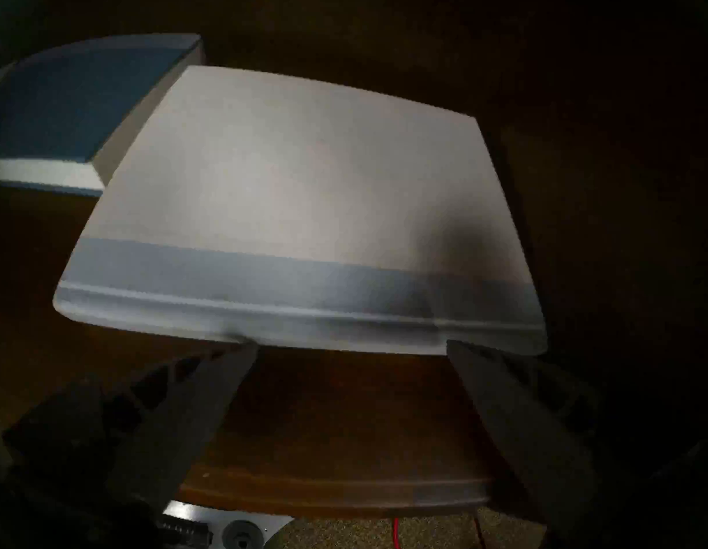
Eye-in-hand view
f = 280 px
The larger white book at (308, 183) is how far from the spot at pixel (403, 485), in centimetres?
About 15.7 centimetres
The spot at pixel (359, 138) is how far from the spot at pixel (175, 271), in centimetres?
About 13.3 centimetres
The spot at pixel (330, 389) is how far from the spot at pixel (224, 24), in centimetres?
About 27.7 centimetres
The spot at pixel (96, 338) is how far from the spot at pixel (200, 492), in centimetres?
About 8.4 centimetres
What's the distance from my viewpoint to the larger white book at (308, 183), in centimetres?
About 15.1 centimetres
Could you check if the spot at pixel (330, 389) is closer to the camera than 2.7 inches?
No
